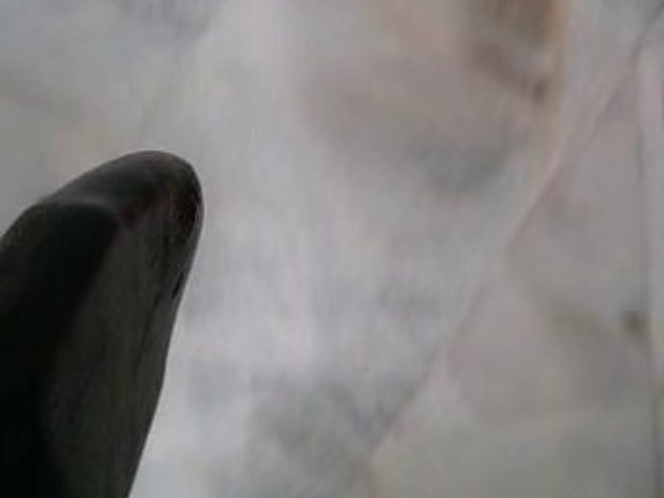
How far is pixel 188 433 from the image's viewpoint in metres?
0.622

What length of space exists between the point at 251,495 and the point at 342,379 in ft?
0.379

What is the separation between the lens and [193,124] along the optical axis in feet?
2.002

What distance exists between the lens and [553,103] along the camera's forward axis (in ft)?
2.109

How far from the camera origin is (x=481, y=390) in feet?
2.103

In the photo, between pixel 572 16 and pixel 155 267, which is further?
pixel 572 16

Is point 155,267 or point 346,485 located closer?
point 155,267

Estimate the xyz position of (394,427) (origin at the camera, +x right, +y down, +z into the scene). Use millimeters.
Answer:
(51, 144, 635)

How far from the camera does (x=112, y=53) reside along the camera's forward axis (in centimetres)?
60.6

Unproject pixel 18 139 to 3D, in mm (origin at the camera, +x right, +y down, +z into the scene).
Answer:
(-243, -84, 604)

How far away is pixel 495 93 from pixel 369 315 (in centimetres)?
20.9

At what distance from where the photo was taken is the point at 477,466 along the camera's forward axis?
643 millimetres

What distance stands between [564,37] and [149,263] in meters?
0.615

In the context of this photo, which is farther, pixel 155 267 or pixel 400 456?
pixel 400 456

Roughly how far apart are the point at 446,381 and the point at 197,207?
1.823ft

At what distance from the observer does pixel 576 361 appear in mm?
650

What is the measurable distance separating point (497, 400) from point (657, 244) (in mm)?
192

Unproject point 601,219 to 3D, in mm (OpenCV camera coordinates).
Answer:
(227, -25, 649)

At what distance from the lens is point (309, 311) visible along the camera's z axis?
2.072 feet

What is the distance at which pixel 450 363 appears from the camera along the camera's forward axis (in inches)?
25.20

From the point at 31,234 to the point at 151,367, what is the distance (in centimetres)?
2.5
